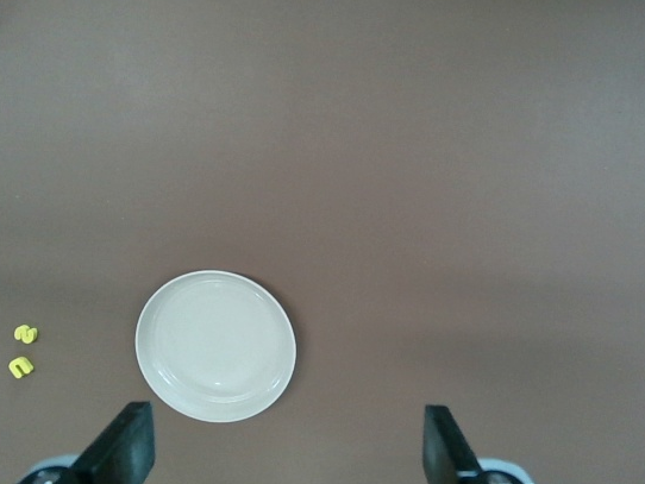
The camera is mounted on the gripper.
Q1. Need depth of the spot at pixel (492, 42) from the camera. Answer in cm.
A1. 51.5 cm.

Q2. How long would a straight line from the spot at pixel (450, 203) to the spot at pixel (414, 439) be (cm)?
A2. 31.2 cm.

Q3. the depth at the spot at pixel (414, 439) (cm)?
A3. 60.1 cm.

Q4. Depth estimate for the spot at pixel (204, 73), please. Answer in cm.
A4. 53.0 cm.

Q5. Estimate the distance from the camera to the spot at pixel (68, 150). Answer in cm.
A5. 55.0 cm.

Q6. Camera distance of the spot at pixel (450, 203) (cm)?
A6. 54.8 cm.

